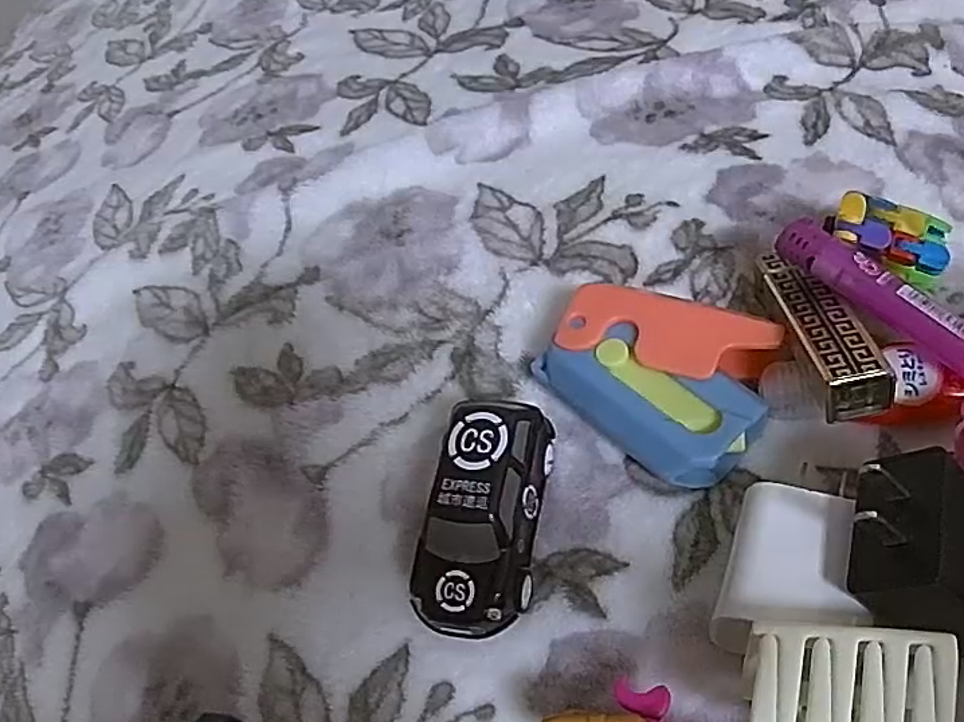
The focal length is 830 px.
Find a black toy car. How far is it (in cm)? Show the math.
Position in the image: (475, 536)
Edges: (462, 635), (500, 399)
Apparent span = sqrt((500 - 462)^2 + (635 - 399)^2) = 239 px
True span ≈ 6.8 cm
Depth = focal length * true span / apparent span = 830 * 6.8 / 239 = 23.6 cm
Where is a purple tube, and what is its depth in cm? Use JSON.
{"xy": [834, 262], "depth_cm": 23.9}
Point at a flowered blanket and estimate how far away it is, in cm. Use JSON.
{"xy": [81, 462], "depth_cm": 27.4}
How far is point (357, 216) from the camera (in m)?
0.310
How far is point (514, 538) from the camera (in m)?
0.229
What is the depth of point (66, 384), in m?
0.291
